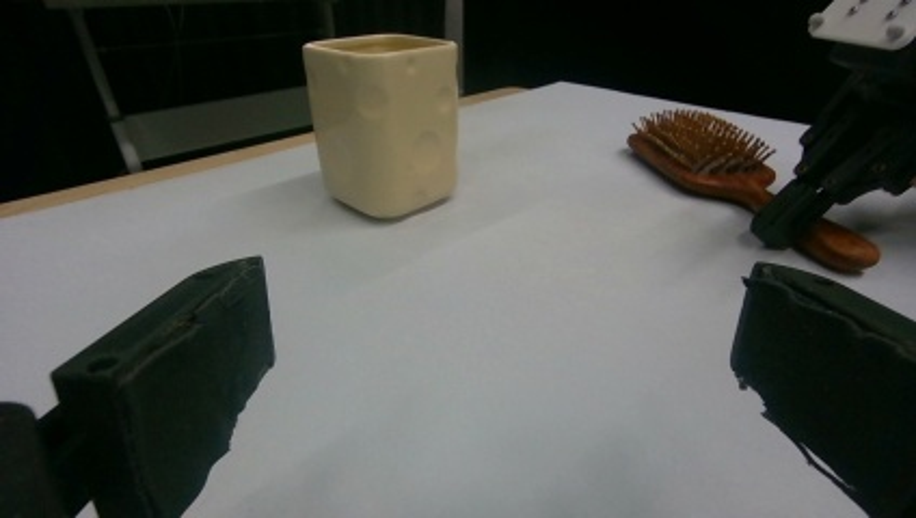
Which direction, right or left as seen in the image, should the cream square cup be nudged to get it farther from the hairbrush? Left.
To put the hairbrush dead centre, is aiming the camera a bit more to the right the correct fix? Yes.
With image rows numbered from the top starting at zero, is the row number of the cream square cup smaller than that of the hairbrush? Yes.
Scrolling through this picture from its lower end, which of the hairbrush or the cream square cup do you come across first? The hairbrush.
